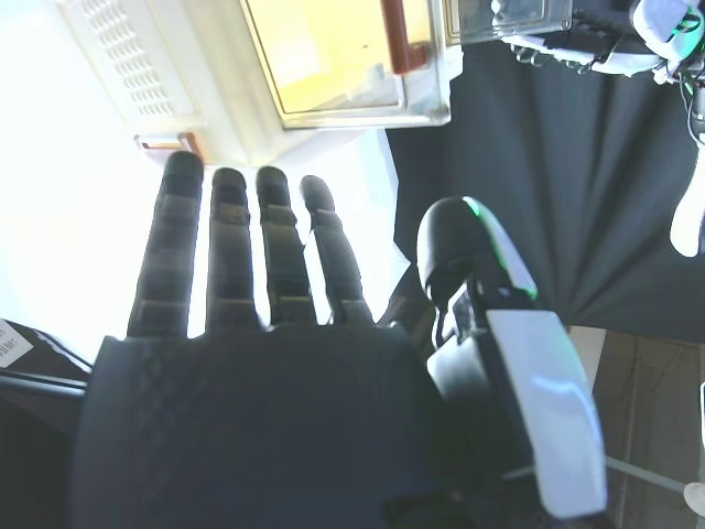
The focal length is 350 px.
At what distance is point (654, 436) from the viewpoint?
2341mm

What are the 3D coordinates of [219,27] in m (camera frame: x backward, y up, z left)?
(-0.158, 0.120, 0.063)

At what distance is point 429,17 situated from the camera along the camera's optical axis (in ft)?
0.42

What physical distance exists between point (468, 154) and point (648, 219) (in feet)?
1.41

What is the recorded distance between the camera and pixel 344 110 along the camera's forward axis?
17.4 centimetres

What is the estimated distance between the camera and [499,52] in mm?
686

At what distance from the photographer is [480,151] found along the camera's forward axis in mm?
832

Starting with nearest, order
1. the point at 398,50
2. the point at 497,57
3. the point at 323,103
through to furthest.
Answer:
the point at 398,50 → the point at 323,103 → the point at 497,57

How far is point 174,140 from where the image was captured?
8.44 inches

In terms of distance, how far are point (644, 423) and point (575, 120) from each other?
2.74m

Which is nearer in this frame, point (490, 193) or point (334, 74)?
point (334, 74)

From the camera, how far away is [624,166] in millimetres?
715

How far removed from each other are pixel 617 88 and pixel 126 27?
0.81 m

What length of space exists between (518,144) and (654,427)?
273.2 cm

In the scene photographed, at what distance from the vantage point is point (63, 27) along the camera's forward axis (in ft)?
0.67

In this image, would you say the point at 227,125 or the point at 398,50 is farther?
the point at 227,125

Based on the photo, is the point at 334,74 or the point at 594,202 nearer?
the point at 334,74

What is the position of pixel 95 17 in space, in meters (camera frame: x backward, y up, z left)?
(-0.183, 0.150, 0.145)

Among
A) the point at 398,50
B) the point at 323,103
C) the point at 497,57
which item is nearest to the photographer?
the point at 398,50

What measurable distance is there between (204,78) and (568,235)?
0.93 meters

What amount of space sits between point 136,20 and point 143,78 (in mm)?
33

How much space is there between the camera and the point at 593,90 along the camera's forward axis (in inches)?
25.91

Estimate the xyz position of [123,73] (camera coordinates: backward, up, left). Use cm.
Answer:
(-20.3, 12.8, 14.0)
